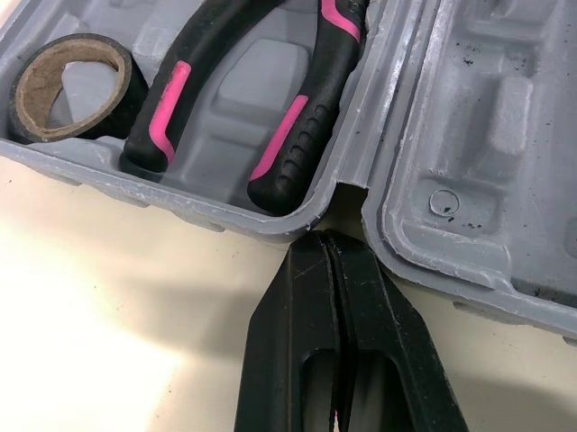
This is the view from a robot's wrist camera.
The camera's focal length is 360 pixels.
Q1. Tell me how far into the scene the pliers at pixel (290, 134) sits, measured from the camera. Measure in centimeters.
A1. 9.1 centimeters

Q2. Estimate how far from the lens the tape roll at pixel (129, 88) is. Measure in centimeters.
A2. 10.7 centimeters

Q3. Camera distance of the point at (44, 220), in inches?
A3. 4.3 inches

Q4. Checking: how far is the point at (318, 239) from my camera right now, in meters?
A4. 0.084 meters

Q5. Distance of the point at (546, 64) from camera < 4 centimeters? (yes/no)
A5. no

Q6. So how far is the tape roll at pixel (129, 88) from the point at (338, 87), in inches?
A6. 2.5 inches

